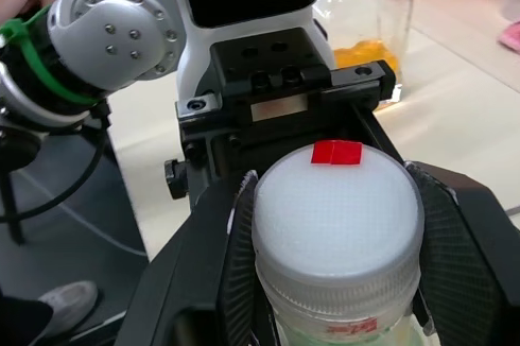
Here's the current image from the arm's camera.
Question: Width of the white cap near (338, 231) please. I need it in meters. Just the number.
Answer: 0.034

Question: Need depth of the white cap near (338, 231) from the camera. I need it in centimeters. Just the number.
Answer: 8.1

